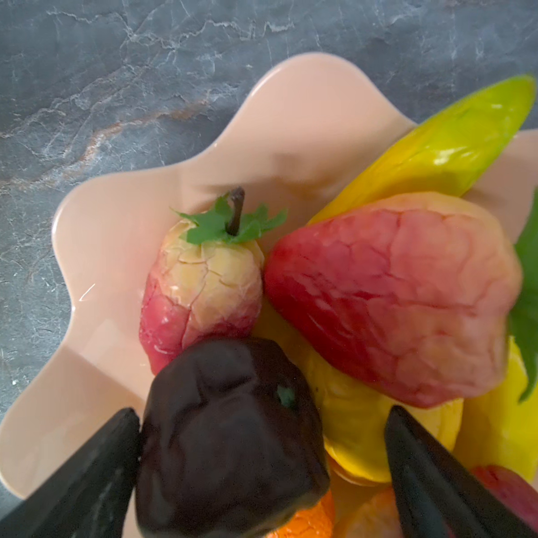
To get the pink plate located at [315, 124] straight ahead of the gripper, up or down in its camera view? up
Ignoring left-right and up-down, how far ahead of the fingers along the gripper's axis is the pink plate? about 2.8 inches
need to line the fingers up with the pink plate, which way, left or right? right
